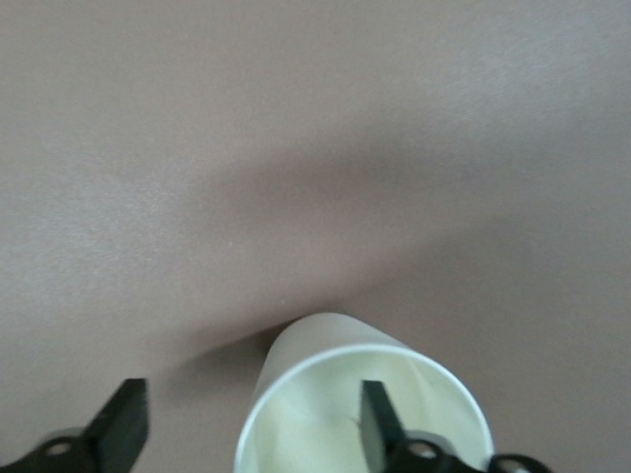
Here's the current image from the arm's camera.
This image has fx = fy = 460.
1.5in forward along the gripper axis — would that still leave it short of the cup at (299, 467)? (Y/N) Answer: N.
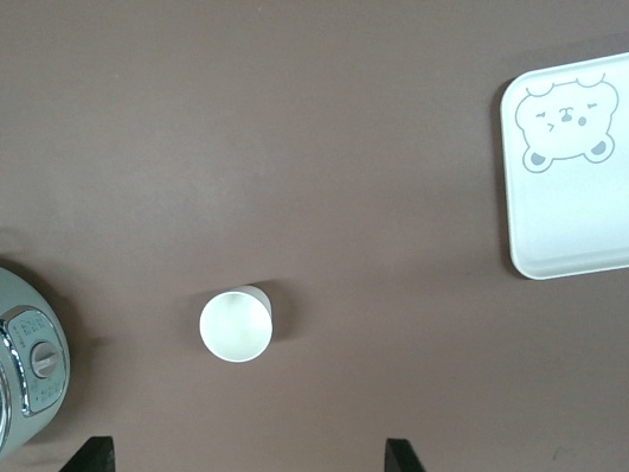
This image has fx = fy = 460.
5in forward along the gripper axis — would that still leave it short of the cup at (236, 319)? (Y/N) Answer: Y.
